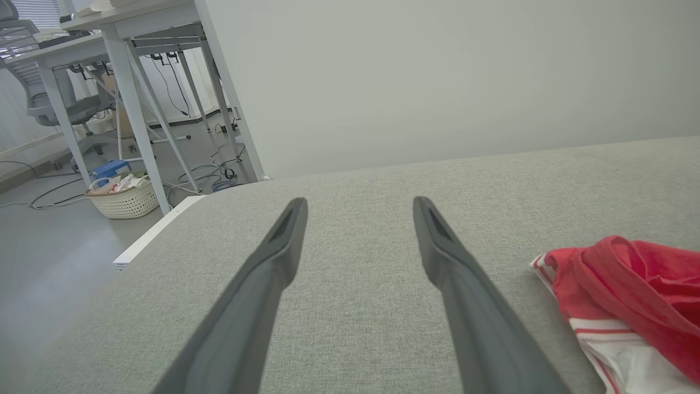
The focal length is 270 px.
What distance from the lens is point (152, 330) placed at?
0.26 metres

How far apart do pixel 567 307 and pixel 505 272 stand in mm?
59

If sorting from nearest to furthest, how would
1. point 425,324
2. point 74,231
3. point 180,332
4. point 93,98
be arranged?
point 425,324 < point 180,332 < point 74,231 < point 93,98

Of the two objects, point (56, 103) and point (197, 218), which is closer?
point (197, 218)

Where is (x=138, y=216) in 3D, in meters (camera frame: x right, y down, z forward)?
(-1.030, 0.139, 1.275)

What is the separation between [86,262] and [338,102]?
1.33m

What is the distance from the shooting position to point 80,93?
200.7cm

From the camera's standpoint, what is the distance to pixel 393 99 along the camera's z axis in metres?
0.65

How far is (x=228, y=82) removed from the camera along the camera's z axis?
2.214 ft

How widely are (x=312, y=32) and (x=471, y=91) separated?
0.39m

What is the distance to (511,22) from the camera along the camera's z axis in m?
0.53

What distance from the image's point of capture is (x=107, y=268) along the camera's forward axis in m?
1.05

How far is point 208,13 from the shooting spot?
1.971 feet

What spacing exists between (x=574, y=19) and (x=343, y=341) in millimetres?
715

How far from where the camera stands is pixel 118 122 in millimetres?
2060

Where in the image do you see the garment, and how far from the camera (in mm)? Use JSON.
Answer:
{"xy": [629, 285], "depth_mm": 157}

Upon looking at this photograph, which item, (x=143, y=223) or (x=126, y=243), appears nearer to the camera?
(x=126, y=243)

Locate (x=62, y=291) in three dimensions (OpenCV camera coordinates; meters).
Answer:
(-1.138, 0.408, 0.992)
